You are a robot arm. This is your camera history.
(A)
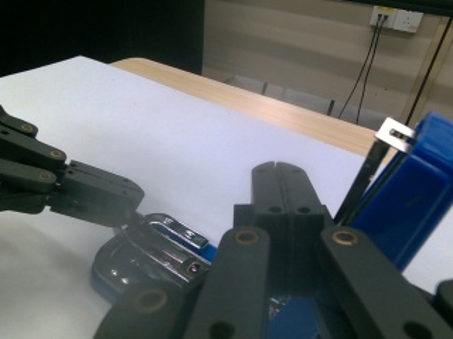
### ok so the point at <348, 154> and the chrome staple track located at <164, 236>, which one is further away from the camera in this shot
The point at <348, 154>.

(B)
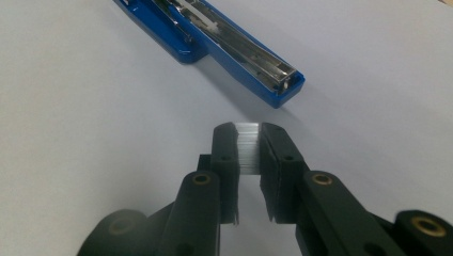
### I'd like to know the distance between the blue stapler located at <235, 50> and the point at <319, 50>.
8.3 cm.

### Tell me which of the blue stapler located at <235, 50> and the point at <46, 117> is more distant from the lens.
The point at <46, 117>.

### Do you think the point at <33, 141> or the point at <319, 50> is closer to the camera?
The point at <33, 141>.

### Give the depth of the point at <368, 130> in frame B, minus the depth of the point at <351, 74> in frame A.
-108.3 cm.

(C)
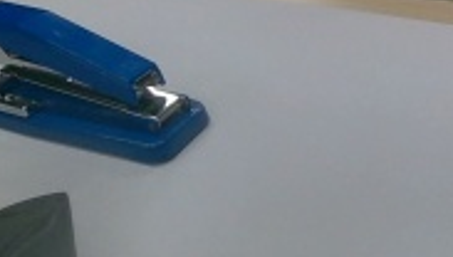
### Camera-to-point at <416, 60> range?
33.5 cm.

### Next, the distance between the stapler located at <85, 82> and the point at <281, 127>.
10.2 cm.

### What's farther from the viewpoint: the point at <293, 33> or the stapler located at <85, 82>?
The point at <293, 33>.

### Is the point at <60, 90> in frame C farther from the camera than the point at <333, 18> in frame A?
No.

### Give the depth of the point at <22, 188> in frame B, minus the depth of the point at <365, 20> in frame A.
-97.2 cm.

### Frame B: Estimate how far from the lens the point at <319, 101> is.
16.8 cm.

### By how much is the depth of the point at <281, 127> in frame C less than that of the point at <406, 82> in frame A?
87.9 cm.

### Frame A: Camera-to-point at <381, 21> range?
109.4 cm.

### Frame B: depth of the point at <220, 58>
15.7 cm.

